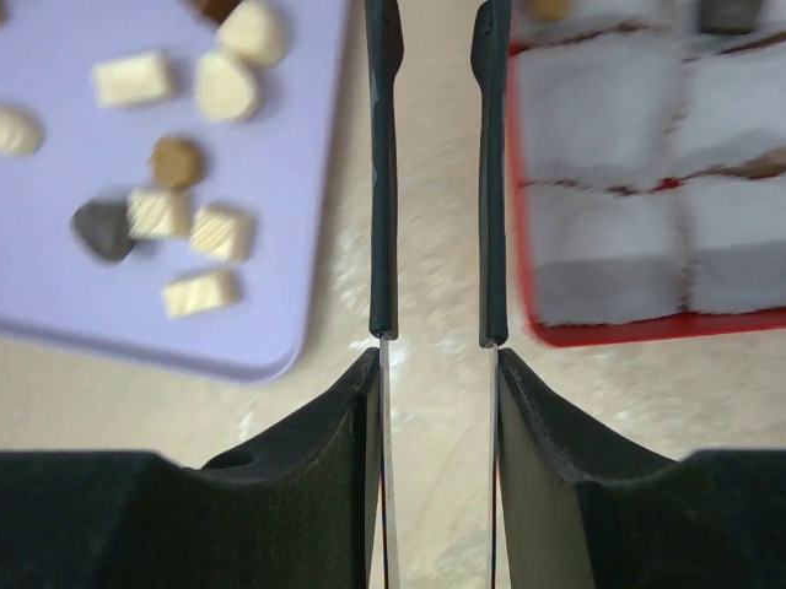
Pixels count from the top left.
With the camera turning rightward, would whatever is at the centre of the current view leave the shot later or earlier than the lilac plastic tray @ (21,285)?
Later
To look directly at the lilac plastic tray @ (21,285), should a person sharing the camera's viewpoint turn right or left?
Left
